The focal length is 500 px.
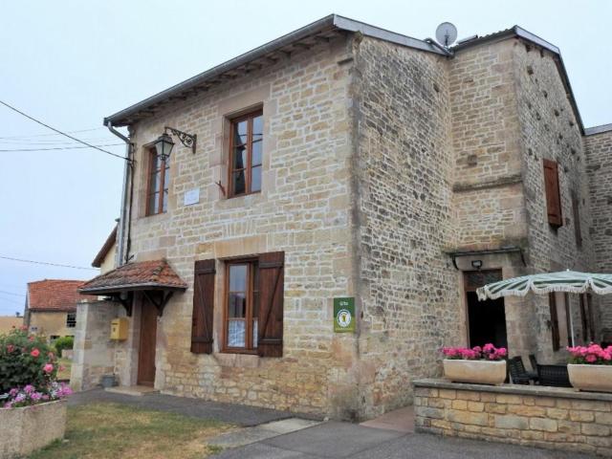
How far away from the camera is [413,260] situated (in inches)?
326

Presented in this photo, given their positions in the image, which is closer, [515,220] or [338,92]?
[338,92]

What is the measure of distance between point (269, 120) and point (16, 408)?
546cm

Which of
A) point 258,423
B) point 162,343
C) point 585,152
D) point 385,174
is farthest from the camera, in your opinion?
point 585,152

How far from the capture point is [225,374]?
26.7 feet

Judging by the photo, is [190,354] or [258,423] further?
[190,354]

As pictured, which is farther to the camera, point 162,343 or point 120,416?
point 162,343

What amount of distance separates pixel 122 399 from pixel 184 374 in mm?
1085

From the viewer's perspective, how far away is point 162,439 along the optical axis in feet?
18.8

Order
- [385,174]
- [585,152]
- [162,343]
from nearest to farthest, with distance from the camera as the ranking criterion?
[385,174] < [162,343] < [585,152]

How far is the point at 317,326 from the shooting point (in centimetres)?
709

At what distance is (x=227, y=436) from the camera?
5848 millimetres

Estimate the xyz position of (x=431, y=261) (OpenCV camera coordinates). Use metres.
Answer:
(2.23, 0.57, 8.84)

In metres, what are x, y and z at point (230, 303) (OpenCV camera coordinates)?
(-1.28, 1.27, 8.49)

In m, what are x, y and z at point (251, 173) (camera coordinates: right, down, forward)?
(-0.96, -0.98, 8.71)

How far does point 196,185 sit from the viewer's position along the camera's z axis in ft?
30.7

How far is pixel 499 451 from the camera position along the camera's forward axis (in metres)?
4.99

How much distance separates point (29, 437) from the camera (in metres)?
5.18

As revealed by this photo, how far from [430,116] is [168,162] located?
529 centimetres

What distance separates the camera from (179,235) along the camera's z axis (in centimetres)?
946

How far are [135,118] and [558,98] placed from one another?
34.4 ft

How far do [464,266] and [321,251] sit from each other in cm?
350

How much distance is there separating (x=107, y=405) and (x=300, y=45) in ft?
21.3
